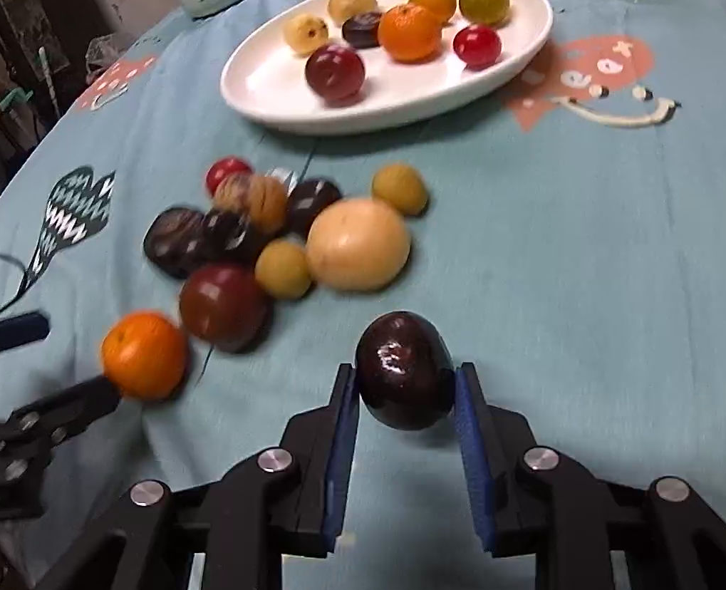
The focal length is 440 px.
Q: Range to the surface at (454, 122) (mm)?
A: 239 millimetres.
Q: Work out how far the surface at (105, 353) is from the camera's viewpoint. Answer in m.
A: 0.180 metres.
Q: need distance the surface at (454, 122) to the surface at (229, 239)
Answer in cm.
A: 14.5 centimetres.
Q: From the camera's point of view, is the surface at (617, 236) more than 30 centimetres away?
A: No.
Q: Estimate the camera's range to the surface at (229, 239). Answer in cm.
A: 19.1 centimetres.
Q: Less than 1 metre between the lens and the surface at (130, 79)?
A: Yes.
